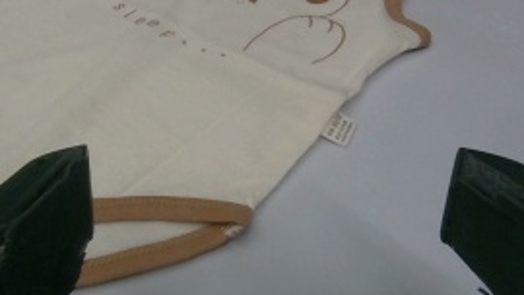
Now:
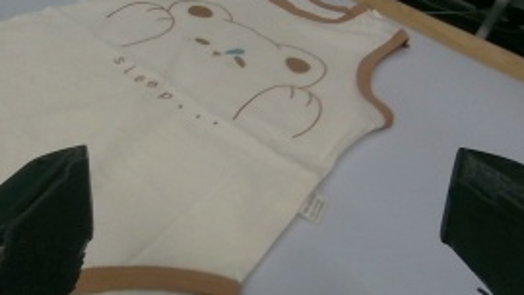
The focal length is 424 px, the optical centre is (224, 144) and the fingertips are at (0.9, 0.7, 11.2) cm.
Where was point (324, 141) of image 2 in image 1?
[349, 63]
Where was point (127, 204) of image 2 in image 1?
[121, 137]
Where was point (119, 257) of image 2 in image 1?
[111, 188]
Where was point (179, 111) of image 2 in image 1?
[182, 47]
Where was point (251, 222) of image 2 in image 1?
[265, 146]
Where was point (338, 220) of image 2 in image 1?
[370, 140]
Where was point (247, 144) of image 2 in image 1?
[260, 72]
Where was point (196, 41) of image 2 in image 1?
out of view
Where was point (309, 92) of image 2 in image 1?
[330, 19]
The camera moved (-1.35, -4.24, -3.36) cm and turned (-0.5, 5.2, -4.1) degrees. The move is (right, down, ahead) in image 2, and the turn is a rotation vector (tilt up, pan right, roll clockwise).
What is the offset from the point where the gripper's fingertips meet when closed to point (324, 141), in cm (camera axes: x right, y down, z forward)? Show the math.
In image 1: (349, 63)
Lens distortion: small
With the camera's turn undone = (349, 63) rotated by (0.5, -5.2, 4.1) degrees = (314, 69)
Shift in y = 69 - 141 = -72 px
Pixels from centre = 69 - 144 = -75 px
Depth = (focal length × move down - pixels from centre × move ahead) / shift = (424 × (-4.24) - (-75) × (-3.36)) / (-72) = (-1797.76 - 252) / (-72) = -2049.76 / (-72) = 28.5 cm
Right of the camera = (x - centre x) × depth / focal length = (324 - 224) × 28.5 / 424 = 6.7 cm
Down from the camera = (y - centre y) × depth / focal length = (141 - 144) × 28.5 / 424 = -0.2 cm
Offset = (right, down, depth) - fingertips = (6.7, -0.2, 28.5) - (0.9, 0.7, 11.2) = (5.8, -0.9, 17.3) cm
Between the fingers? no
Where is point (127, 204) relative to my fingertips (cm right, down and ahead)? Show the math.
In image 1: (121, 137)
Lens distortion: small
With the camera's turn undone = (121, 137) rotated by (0.5, -5.2, 4.1) degrees = (80, 124)
Shift in y = 124 - 204 = -80 px
Pixels from centre = 124 - 144 = -20 px
Depth = (focal length × move down - pixels from centre × move ahead) / shift = (424 × (-4.24) - (-20) × (-3.36)) / (-80) = (-1797.76 - 67.2) / (-80) = -1864.96 / (-80) = 23.3 cm
Right of the camera = (x - centre x) × depth / focal length = (127 - 224) × 23.3 / 424 = -5.3 cm
Down from the camera = (y - centre y) × depth / focal length = (204 - 144) × 23.3 / 424 = 3.3 cm
Offset = (right, down, depth) - fingertips = (-5.3, 3.3, 23.3) - (0.9, 0.7, 11.2) = (-6.2, 2.6, 12.1) cm
Between the fingers? no
